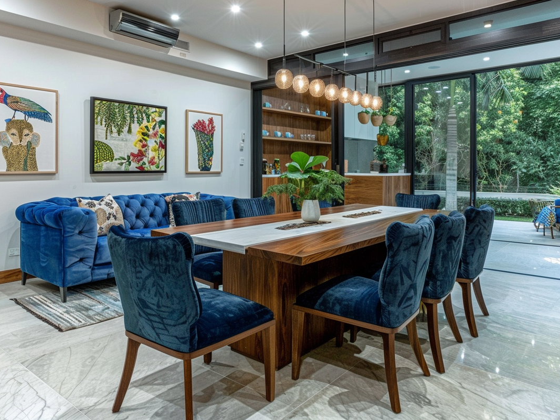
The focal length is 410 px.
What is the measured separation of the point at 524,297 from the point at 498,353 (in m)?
1.47

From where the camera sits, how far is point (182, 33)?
507 centimetres

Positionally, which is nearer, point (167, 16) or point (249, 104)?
point (167, 16)

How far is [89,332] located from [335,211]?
7.06 ft

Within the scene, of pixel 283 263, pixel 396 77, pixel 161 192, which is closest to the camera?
pixel 283 263

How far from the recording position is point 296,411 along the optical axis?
1.86m

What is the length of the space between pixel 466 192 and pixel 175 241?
17.7 ft

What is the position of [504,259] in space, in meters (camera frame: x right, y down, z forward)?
(2.76, 0.60, 5.06)

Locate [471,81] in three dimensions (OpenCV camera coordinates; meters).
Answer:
(2.68, -1.80, 5.74)

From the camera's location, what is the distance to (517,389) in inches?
81.0

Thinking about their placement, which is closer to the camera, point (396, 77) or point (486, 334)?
point (486, 334)

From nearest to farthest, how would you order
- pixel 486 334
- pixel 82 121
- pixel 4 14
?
1. pixel 486 334
2. pixel 4 14
3. pixel 82 121

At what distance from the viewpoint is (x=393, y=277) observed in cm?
182

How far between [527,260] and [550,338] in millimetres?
2609

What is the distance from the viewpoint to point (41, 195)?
13.9 ft

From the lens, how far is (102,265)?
3811 millimetres

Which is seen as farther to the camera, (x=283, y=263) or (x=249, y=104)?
(x=249, y=104)

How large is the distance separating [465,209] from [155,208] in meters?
3.47

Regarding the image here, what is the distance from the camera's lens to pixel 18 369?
227 centimetres

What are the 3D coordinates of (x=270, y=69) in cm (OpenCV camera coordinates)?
(-15, -217, 631)

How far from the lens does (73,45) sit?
4424mm

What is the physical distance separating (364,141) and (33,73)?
553 centimetres

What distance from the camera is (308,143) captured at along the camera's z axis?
719 centimetres
